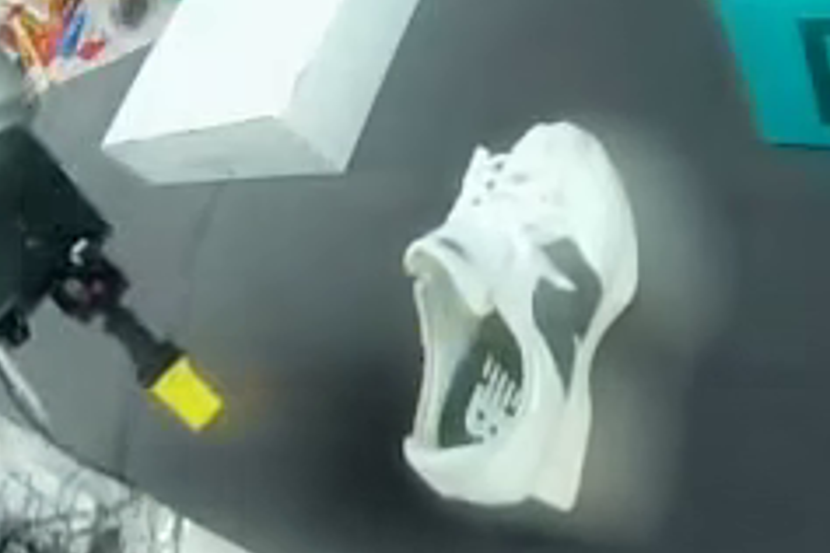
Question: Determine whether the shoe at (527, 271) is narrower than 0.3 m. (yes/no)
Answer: Yes

